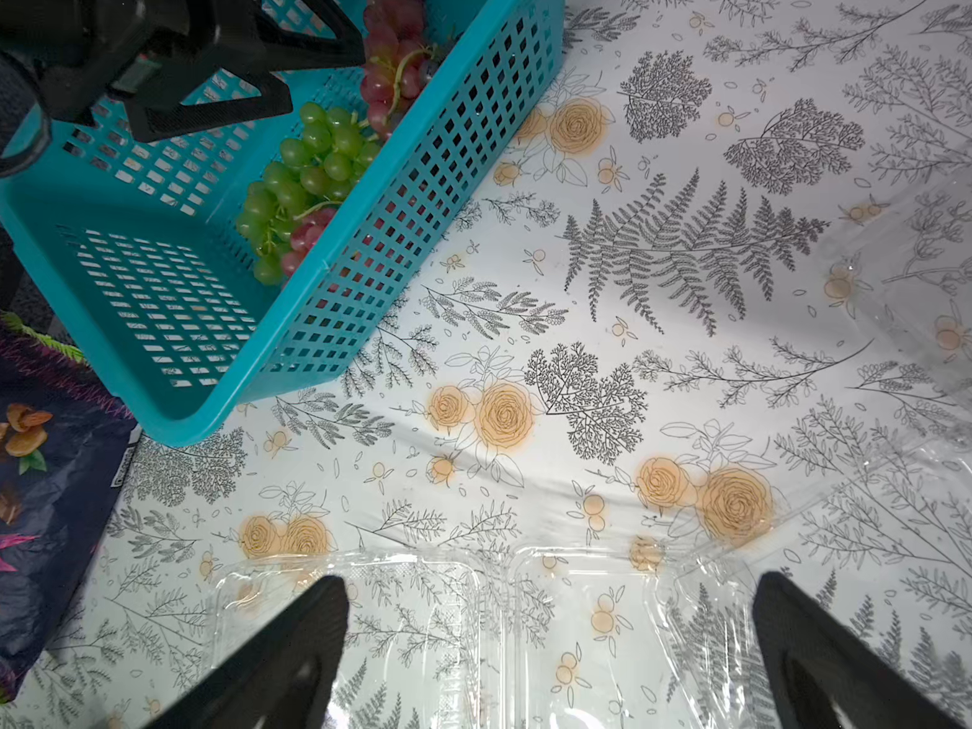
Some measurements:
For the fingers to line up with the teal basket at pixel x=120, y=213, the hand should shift 32.6 cm left.
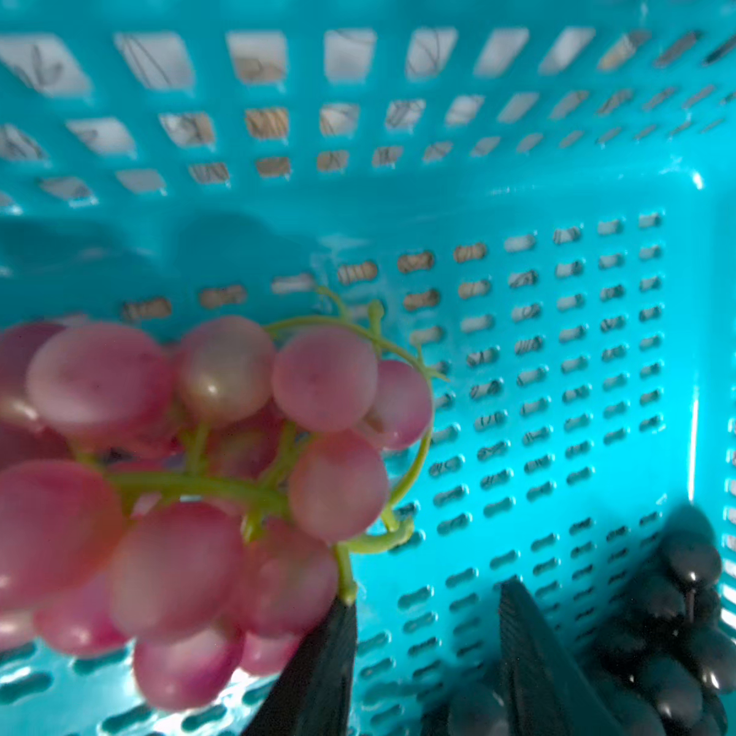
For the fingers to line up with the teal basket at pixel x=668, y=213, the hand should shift 7.5 cm right.
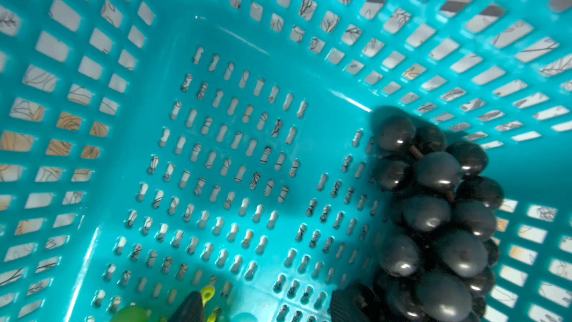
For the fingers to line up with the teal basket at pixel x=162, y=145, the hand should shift 5.5 cm left.
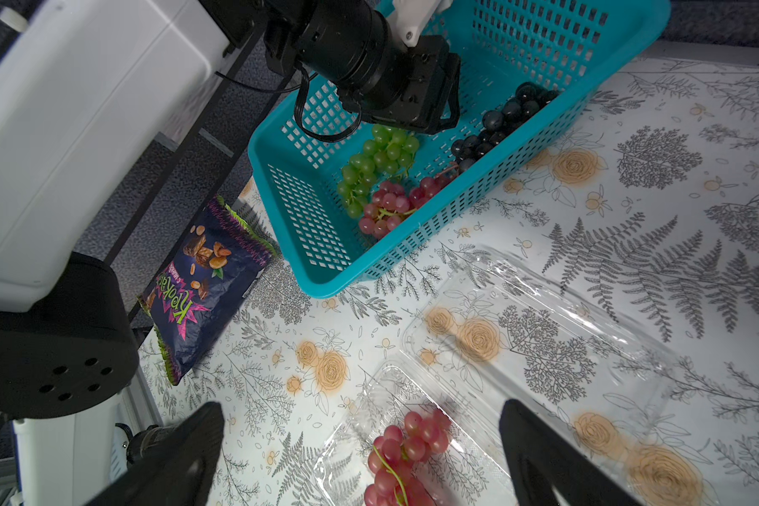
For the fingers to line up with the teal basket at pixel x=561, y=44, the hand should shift 20.4 cm right.
